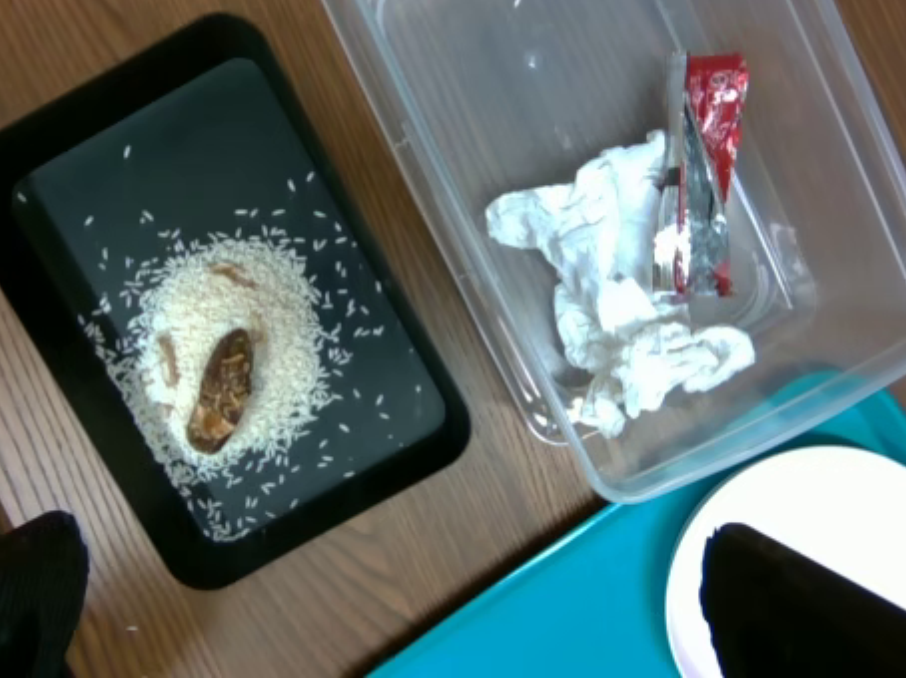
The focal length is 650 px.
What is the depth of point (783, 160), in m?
0.356
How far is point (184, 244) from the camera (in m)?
0.373
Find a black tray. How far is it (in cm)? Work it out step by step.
Pixel: (192, 106)
Opposite edges: (87, 84), (332, 526)
Apparent span = √((332 - 87)² + (526 - 84)²) = 505 px
True span ≈ 28.2 cm
Depth = focal length × true span / apparent span = 650 × 28.2 / 505 = 36.3 cm
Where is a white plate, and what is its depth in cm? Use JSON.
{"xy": [831, 499], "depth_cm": 39.3}
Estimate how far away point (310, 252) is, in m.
0.377
